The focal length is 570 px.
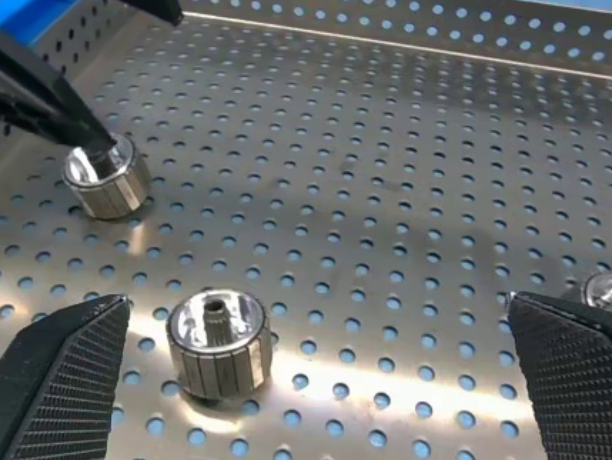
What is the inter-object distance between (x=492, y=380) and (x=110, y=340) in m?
0.188

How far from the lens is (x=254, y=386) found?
21.0 centimetres

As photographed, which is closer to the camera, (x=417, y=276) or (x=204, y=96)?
(x=417, y=276)

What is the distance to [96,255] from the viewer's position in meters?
0.256

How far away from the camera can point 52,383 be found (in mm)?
66

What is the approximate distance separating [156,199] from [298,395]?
129 millimetres

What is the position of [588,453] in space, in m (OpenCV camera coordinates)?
(0.040, 0.032, 0.082)

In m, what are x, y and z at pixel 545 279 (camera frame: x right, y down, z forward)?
(0.115, 0.024, 0.283)

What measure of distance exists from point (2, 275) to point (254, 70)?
219 mm

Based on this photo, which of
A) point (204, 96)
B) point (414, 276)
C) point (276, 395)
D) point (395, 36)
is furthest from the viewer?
point (395, 36)

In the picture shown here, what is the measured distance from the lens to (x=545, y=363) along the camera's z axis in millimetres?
96

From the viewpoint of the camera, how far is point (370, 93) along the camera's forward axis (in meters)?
0.384

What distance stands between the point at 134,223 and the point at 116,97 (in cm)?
11.0

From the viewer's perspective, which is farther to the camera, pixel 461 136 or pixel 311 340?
pixel 461 136

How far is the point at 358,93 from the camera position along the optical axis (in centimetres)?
38.3

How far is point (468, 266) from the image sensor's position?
28.5 cm

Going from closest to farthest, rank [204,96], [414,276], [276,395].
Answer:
[276,395], [414,276], [204,96]

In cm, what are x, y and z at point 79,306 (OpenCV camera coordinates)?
(-3.6, 1.2, 8.6)

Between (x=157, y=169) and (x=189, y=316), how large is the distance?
12.0 cm

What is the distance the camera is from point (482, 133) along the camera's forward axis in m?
0.365

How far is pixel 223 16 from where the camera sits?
1.427ft

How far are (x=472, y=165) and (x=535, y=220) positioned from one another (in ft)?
0.167

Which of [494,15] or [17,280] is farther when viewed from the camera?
[494,15]
